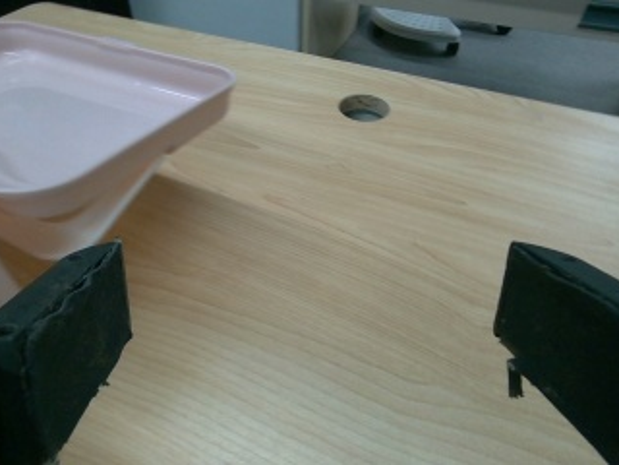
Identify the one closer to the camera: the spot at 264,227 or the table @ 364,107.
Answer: The spot at 264,227.
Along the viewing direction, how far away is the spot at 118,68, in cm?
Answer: About 29.1 cm.
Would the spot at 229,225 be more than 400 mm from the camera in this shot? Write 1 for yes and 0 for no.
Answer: 0
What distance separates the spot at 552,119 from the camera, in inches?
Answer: About 16.7 in.
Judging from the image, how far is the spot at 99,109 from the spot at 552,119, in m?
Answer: About 0.405 m.
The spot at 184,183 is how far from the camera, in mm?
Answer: About 339 mm.
